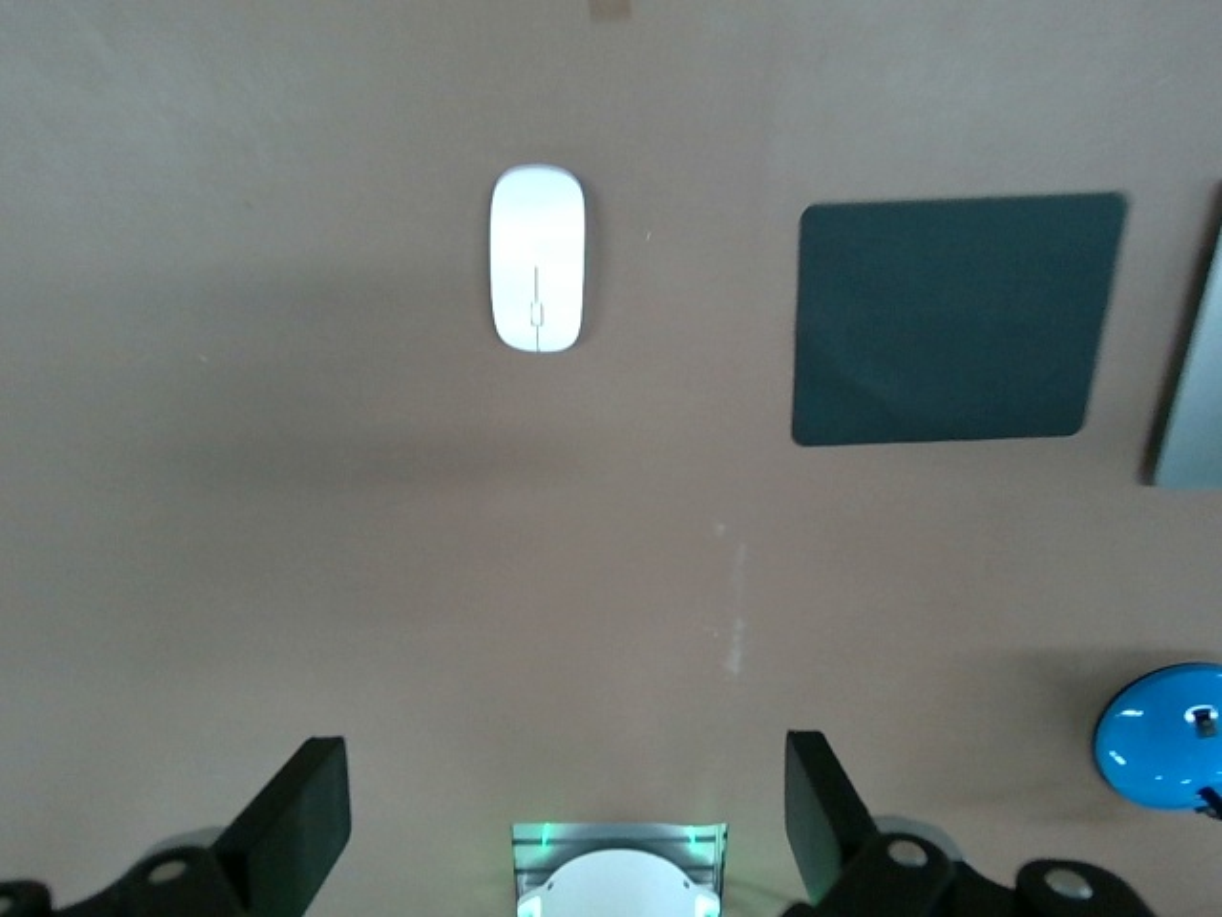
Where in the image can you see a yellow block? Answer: not visible
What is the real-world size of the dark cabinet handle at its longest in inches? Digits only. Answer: dark cabinet handle not found
